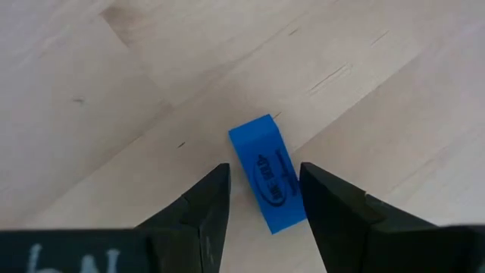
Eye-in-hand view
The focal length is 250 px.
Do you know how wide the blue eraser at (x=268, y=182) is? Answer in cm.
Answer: 1.9 cm.
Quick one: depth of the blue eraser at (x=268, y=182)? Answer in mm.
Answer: 104 mm.
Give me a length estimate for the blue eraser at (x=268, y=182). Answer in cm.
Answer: 5.0 cm.
